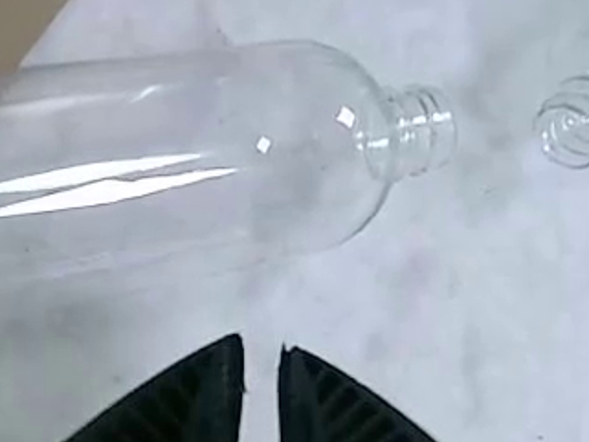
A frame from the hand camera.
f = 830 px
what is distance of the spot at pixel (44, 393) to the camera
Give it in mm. 158
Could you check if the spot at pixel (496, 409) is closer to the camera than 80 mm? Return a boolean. False
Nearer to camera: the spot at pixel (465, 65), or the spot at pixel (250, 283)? spot at pixel (250, 283)
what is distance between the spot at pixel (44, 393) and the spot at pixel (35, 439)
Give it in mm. 9
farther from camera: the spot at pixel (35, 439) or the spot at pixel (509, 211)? spot at pixel (509, 211)
